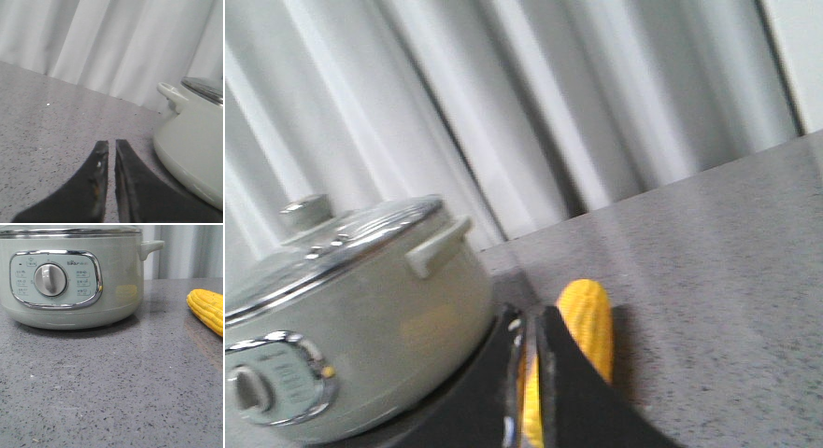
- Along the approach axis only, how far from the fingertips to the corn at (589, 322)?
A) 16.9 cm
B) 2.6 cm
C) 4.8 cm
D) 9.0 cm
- A
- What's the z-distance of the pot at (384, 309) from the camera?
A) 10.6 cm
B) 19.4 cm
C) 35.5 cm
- C
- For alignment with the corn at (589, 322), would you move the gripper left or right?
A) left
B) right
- B
